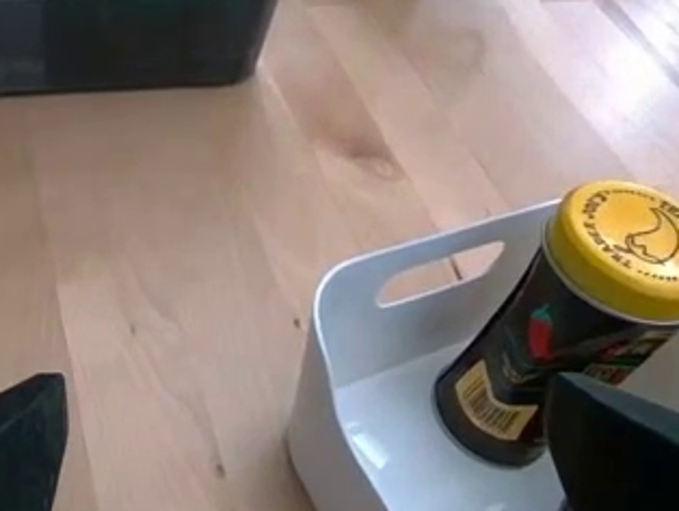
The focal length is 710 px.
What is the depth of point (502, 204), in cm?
37.2
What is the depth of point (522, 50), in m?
0.47
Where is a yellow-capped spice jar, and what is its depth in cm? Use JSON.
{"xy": [623, 273], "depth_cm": 19.0}
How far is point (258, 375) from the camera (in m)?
0.29
